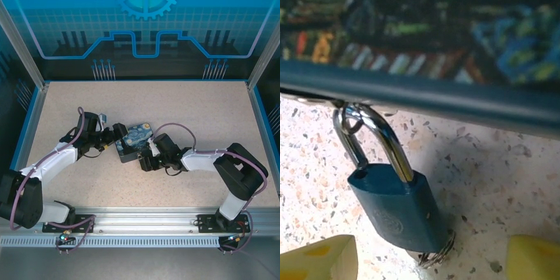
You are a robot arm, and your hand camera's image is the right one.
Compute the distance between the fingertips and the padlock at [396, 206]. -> Approx. 0.7 inches
